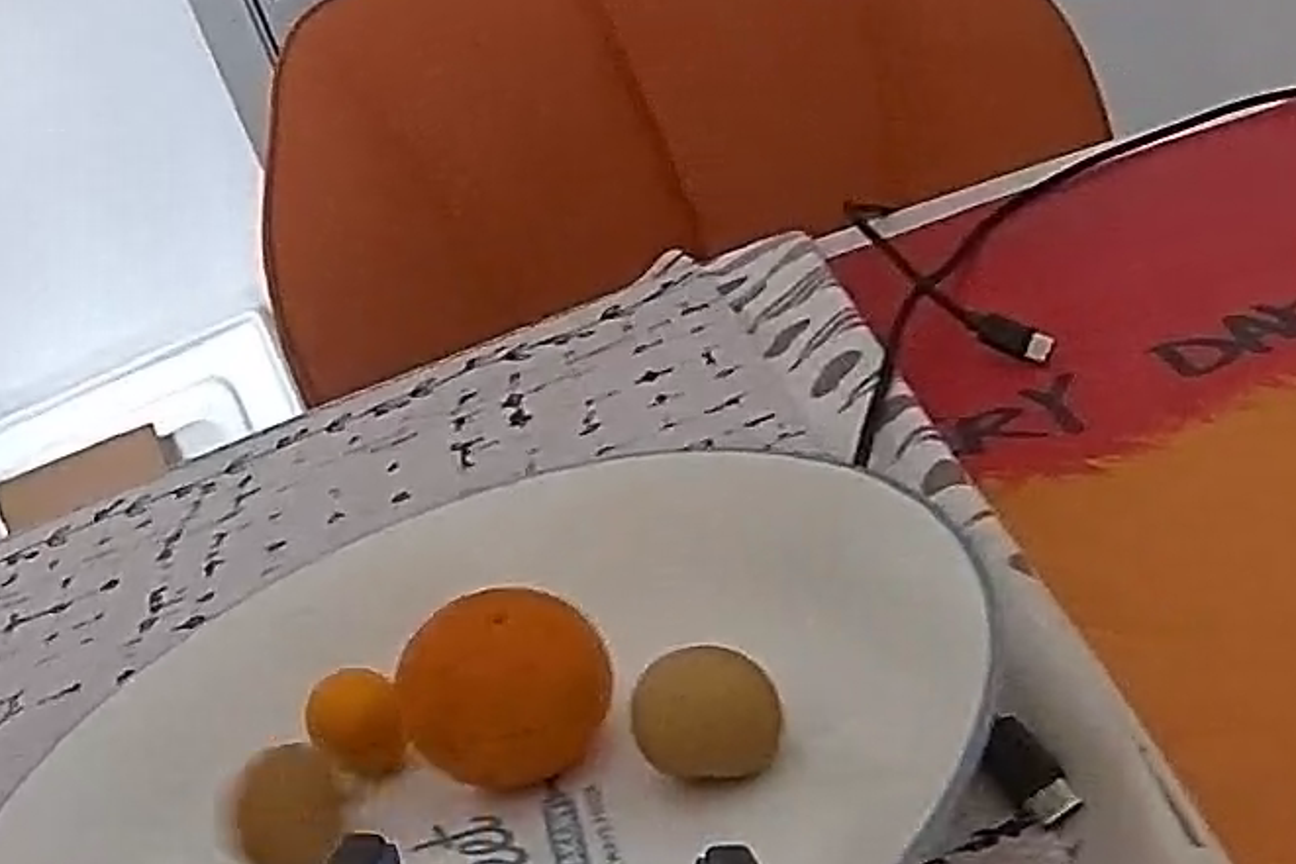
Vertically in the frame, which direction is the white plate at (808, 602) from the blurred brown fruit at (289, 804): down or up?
up

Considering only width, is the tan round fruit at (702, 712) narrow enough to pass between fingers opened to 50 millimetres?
yes

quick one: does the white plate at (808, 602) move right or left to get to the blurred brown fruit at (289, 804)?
left

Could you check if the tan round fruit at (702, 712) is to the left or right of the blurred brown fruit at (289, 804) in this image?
right

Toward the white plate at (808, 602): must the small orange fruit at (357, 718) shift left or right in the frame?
right

